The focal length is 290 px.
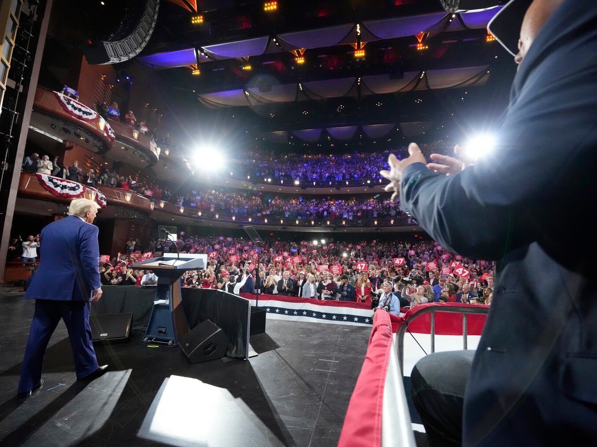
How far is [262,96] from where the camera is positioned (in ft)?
64.7

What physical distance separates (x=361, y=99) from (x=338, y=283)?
17.3 metres

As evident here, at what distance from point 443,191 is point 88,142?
16781mm

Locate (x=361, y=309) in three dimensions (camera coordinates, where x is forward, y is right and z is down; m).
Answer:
(6.45, 1.39, 1.91)

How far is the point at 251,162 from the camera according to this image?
27.5 meters

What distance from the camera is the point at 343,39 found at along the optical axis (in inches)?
562

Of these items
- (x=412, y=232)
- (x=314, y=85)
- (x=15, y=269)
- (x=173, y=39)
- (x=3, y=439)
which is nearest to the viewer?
(x=3, y=439)

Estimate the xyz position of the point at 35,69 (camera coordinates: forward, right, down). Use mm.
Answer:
(10039, -8933, -5249)

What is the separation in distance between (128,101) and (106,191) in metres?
6.99

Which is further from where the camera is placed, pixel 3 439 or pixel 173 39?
pixel 173 39

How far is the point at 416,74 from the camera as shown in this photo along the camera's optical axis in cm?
1727

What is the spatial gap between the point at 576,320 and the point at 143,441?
9.33 ft

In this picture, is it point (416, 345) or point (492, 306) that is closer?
point (492, 306)

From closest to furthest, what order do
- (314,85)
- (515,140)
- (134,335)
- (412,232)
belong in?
(515,140) → (134,335) → (314,85) → (412,232)

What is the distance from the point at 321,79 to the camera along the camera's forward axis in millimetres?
18081

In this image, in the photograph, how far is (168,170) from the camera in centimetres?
2144

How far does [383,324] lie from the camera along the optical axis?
129 centimetres

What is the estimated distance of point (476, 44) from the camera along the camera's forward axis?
15.7 metres

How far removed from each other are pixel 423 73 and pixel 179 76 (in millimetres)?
16042

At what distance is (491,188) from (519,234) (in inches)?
5.0

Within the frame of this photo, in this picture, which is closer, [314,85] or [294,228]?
[314,85]

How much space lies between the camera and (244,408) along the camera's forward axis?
2.73 meters

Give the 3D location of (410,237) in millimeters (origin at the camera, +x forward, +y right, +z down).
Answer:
(25273, 9802, 1200)
